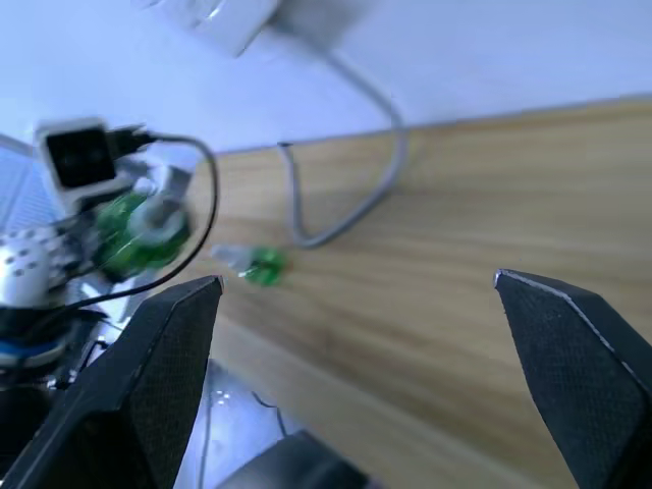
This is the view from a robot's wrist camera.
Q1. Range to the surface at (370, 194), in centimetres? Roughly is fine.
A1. 40 cm.

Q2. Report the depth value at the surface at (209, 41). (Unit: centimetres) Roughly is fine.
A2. 27 cm.

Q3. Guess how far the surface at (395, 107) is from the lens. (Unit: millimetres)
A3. 364 mm.

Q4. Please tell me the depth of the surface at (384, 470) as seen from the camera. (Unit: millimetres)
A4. 296 mm.

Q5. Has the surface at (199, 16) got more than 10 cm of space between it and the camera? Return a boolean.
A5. True

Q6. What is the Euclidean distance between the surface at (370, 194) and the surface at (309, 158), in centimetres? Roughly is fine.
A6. 13 cm.

